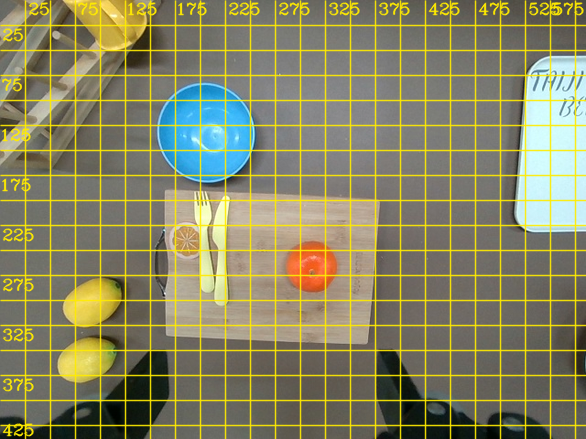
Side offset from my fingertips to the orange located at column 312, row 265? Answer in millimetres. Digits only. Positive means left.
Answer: -33
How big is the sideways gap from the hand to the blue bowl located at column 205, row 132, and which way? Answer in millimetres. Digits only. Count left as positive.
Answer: 124
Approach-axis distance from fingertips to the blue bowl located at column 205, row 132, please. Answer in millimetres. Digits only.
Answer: 375
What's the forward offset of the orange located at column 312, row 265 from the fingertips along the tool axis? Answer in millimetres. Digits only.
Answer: 331
